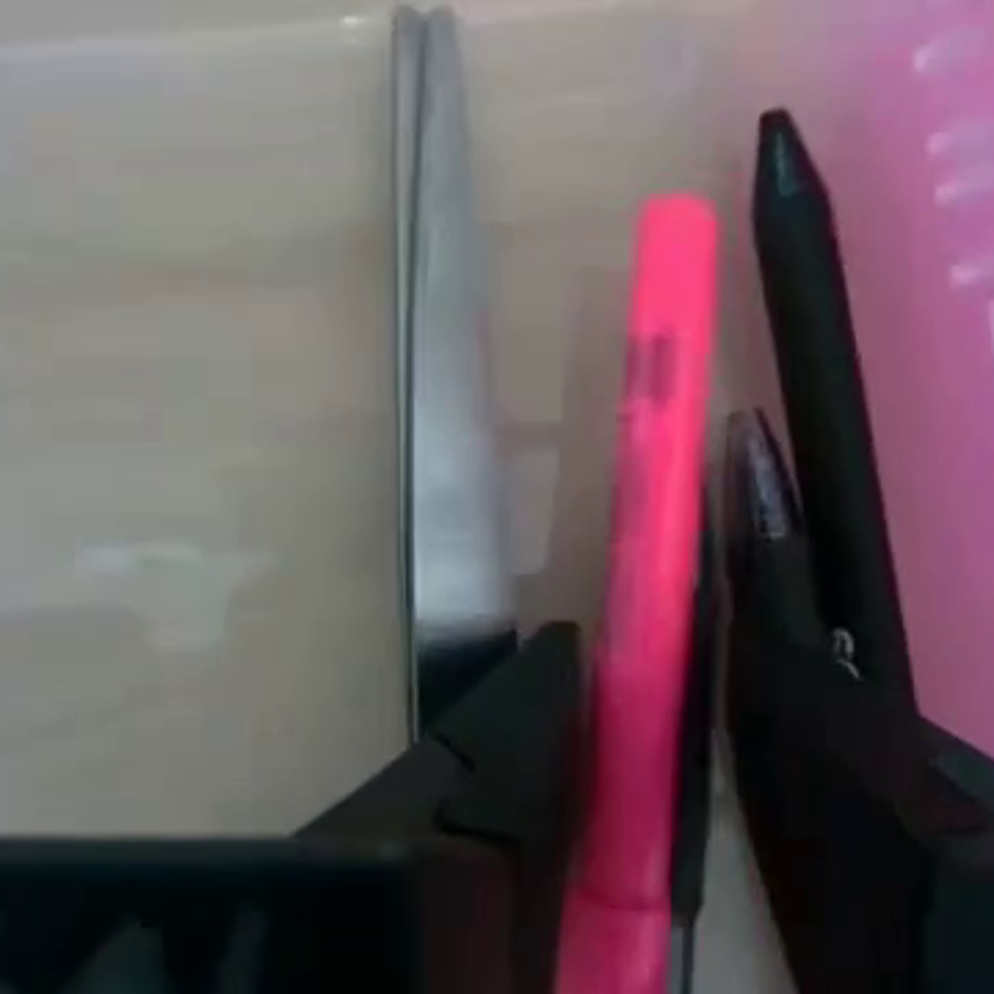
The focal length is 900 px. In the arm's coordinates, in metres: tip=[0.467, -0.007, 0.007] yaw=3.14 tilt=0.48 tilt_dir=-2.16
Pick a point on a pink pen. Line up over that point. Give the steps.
Pink pen: at (650, 473)
Going straight down, the gripper lands at: (651, 652)
Error right in the picture ≈ -0.008 m
Error up in the picture ≈ 0.020 m
Picture right, in the arm's axes = (cos(yaw), sin(yaw)) = (cos(3.14), sin(3.14)) = (-1.000, 0.002)
Picture up, in the arm's axes = (-sin(yaw), cos(yaw)) = (-0.002, -1.000)
Move = error right × picture right + error up × picture up = -0.008 × (-1.000, 0.002) + 0.020 × (-0.002, -1.000) = (0.008, -0.020) m
New position = tip + move = (0.467, -0.007) + (0.008, -0.020) = (0.475, -0.027) m
Length of the move = √(0.008² + (-0.020)²) = 0.022 m
Lined up before the move (within 0.02 m)? 0.022 ≥ 0.02, so no
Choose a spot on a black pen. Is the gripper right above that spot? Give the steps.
Black pen: at (815, 415)
Going straight down, the gripper lands at: (651, 652)
Error right in the picture ≈ 0.014 m
Error up in the picture ≈ 0.027 m
Picture right, in the arm's axes = (cos(yaw), sin(yaw)) = (cos(3.14), sin(3.14)) = (-1.000, 0.002)
Picture up, in the arm's axes = (-sin(yaw), cos(yaw)) = (-0.002, -1.000)
Move = error right × picture right + error up × picture up = 0.014 × (-1.000, 0.002) + 0.027 × (-0.002, -1.000) = (-0.014, -0.027) m
New position = tip + move = (0.467, -0.007) + (-0.014, -0.027) = (0.453, -0.034) m
Length of the move = √((-0.014)² + (-0.027)²) = 0.030 m
Lined up (within 0.02 m)? 0.030 ≥ 0.02, so no
